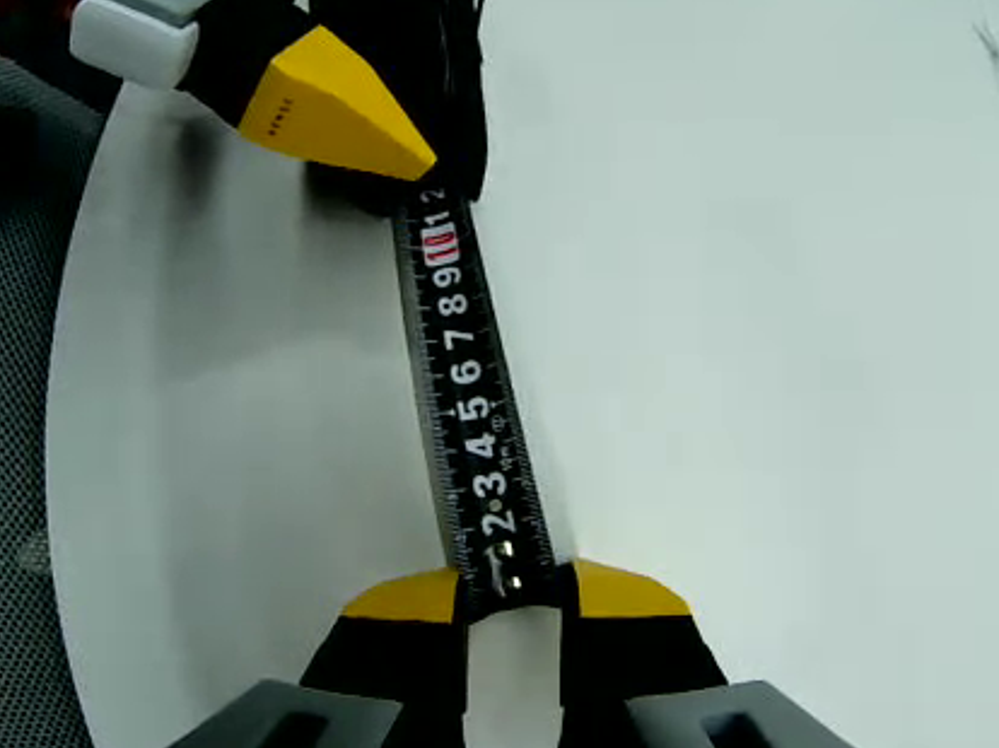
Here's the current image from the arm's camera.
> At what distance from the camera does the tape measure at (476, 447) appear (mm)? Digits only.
114
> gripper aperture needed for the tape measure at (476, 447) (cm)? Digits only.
2.1
